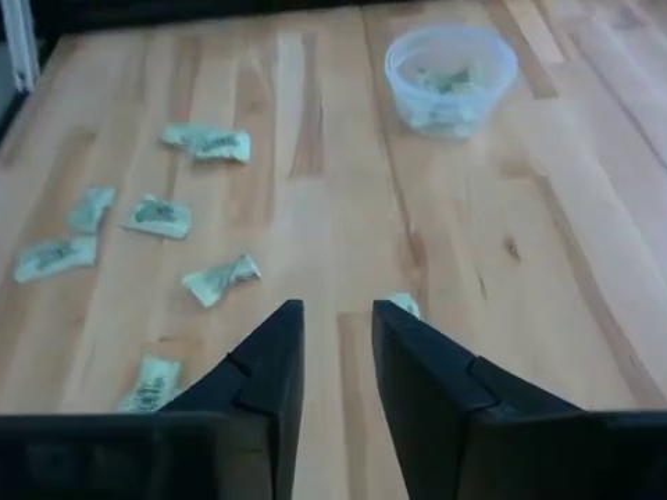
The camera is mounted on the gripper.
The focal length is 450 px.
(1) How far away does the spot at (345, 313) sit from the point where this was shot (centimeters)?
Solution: Approximately 30.4 centimeters
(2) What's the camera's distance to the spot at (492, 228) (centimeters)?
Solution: Approximately 34.1 centimeters
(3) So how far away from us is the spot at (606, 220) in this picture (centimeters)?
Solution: Approximately 34.2 centimeters
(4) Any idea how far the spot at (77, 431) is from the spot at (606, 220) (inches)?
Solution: Approximately 15.0 inches
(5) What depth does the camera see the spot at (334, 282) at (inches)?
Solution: Approximately 12.5 inches
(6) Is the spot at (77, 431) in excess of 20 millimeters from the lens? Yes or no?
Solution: Yes
